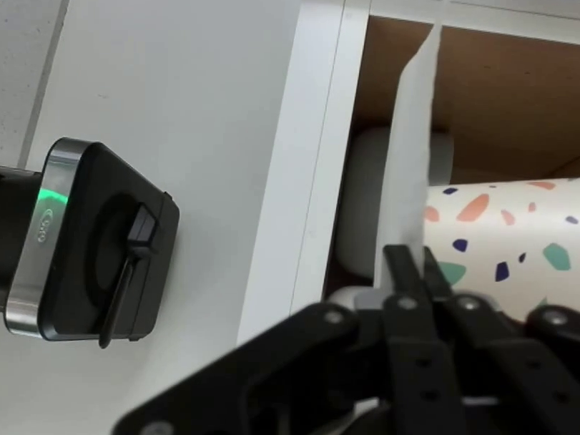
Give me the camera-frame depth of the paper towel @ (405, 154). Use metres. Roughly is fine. Depth: 0.18 metres.
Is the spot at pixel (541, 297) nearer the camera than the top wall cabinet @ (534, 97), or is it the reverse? The spot at pixel (541, 297) is closer.
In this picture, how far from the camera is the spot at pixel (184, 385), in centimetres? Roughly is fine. Maybe 10 centimetres.
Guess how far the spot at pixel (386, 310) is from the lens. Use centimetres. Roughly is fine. The depth is 12 centimetres.
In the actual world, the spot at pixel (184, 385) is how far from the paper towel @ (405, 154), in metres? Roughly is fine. Around 0.11 metres.
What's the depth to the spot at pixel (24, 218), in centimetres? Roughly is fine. 45 centimetres from the camera.
